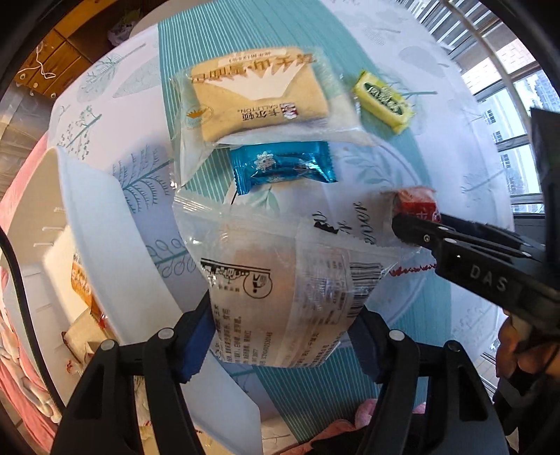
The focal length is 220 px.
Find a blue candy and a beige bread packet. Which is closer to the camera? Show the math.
Blue candy: pixel (284, 168), depth ≈ 15.1 cm
Beige bread packet: pixel (259, 95), depth ≈ 13.0 cm
Compare the depths: 13.0 < 15.1
Closer to the camera: beige bread packet
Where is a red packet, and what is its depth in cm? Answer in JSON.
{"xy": [417, 203], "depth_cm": 14.0}
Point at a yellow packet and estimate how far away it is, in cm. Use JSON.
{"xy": [383, 102], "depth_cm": 15.3}
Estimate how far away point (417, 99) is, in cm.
17.2
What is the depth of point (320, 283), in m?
0.080
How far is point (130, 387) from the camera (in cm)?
5.2
